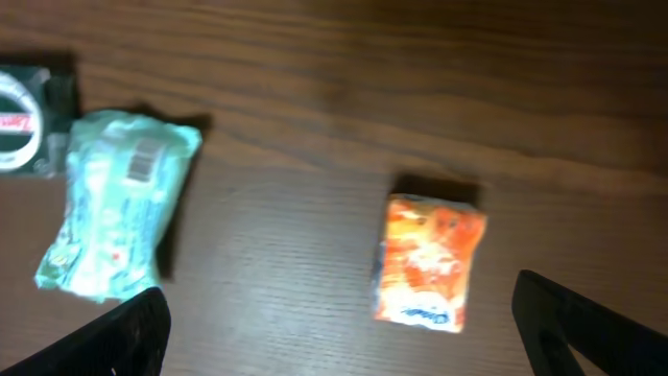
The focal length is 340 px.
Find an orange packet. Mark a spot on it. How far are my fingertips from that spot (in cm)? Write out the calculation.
Where the fingertips would meet: pixel (330, 310), depth ≈ 9.5 cm
Orange packet: pixel (430, 262), depth ≈ 18.6 cm
Forward = object depth − fingertip depth = 18.6 − 9.5 = 9.1 cm
Right of the fingertips ≈ 5.5 cm
Down from the fingertips ≈ 0.7 cm
Straight-line distance = √(forward² + right² + down²) = √(9.1² + 5.5² + 0.7²) = 10.7 cm
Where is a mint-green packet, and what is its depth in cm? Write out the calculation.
Location: (116, 210)
Edges: (96, 300), (142, 115)
Size in pixels = √((142 − 96)² + (300 − 115)²) = 191 px
Physical size ≈ 11.5 cm
Distance from the camera = focal length × physical size ÷ size in pixels = 340 × 11.5 ÷ 191 = 20.5 cm
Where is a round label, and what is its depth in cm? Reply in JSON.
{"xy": [26, 104], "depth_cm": 18.9}
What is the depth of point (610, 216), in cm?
20.6
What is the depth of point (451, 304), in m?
0.189
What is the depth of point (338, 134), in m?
0.208
